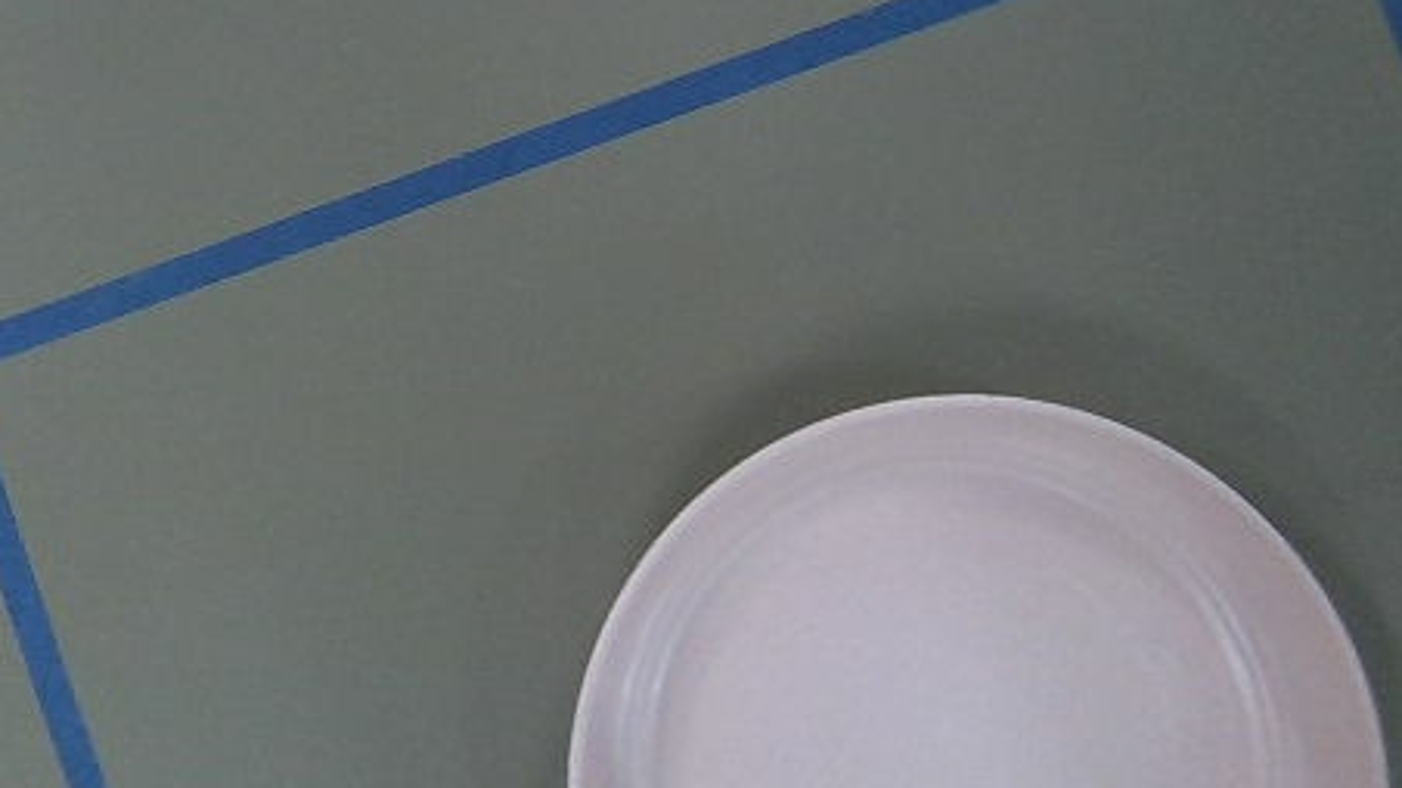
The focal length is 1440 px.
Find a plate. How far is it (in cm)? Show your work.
Location: (966, 699)
Opposite edges: (584, 691), (1366, 691)
Size in pixels = 1366 − 584 = 782 px
Actual size ≈ 19.5 cm
Distance = focal length × actual size ÷ size in pixels = 1440 × 19.5 ÷ 782 = 35.9 cm
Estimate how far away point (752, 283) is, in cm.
39.1
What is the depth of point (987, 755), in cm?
38.0
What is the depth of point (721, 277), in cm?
39.2
